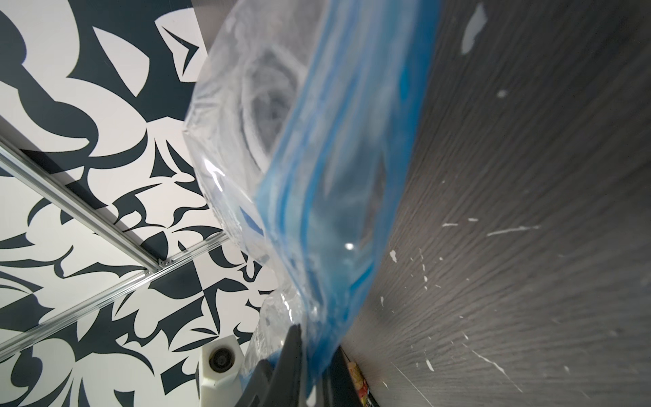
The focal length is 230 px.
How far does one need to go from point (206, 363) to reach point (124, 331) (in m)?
0.80

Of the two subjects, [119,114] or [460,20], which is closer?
[460,20]

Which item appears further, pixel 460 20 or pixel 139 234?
pixel 139 234

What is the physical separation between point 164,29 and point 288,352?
57.9cm

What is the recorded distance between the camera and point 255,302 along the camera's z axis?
31.37 inches

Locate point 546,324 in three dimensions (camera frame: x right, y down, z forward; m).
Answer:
(0.099, 0.047, 0.096)

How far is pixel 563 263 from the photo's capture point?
0.08m

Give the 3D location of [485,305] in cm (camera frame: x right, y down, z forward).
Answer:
(9.1, 4.9, 12.0)

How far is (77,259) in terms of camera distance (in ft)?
2.12

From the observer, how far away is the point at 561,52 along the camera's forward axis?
0.201 ft

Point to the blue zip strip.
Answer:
(334, 177)

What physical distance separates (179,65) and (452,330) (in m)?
0.62

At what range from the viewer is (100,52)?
0.41m

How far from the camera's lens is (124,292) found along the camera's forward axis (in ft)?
2.61

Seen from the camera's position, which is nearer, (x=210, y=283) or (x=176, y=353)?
(x=176, y=353)

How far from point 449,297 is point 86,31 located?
623 millimetres

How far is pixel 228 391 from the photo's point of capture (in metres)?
0.18

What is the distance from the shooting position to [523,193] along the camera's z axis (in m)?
0.08
